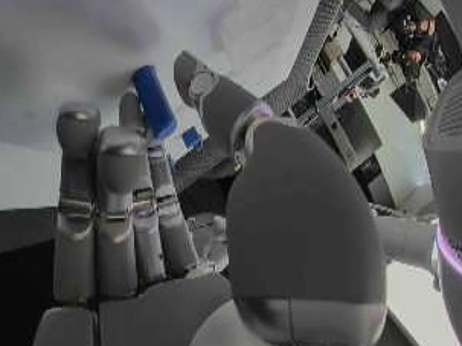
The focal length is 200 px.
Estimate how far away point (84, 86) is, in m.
0.110
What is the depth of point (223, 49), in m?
0.177
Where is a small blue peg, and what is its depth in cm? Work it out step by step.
Location: (154, 101)
Opposite edges: (138, 69), (167, 137)
Size in the image = √((167 − 138)² + (137 − 69)²) = 74 px
Real size ≈ 4.1 cm
Distance = focal length × real size / size in the image = 200 × 4.1 / 74 = 11.1 cm
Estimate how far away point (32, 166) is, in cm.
14.0
